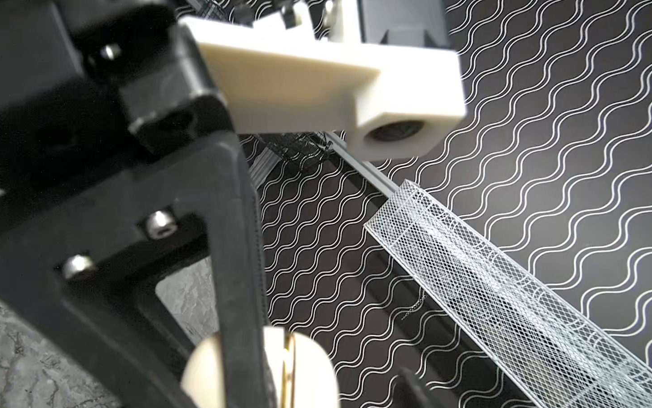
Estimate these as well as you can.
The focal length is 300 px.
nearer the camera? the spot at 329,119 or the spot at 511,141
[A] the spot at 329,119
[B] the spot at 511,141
[A]

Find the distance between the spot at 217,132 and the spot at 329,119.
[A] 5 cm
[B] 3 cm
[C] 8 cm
[A]

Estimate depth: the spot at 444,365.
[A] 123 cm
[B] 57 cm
[B]

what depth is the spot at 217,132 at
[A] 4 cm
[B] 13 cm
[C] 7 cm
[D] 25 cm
[C]

